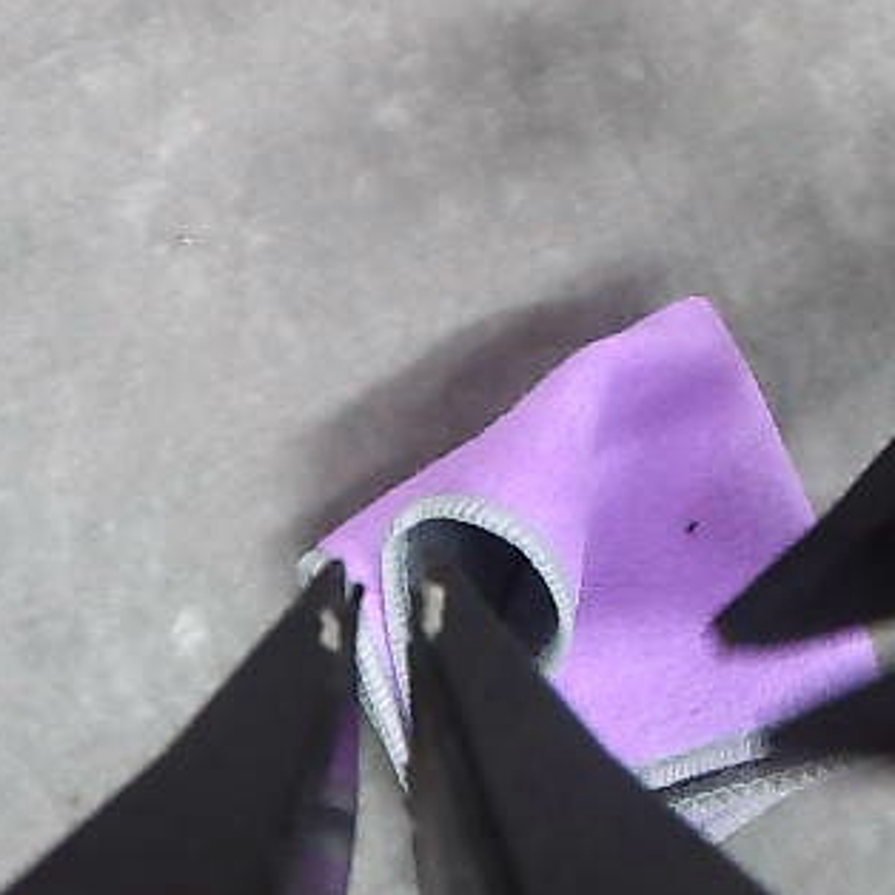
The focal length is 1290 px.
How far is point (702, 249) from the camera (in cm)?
37.2
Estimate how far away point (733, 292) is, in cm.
37.2
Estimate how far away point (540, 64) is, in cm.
36.9
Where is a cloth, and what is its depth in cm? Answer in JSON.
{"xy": [617, 505], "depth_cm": 31.5}
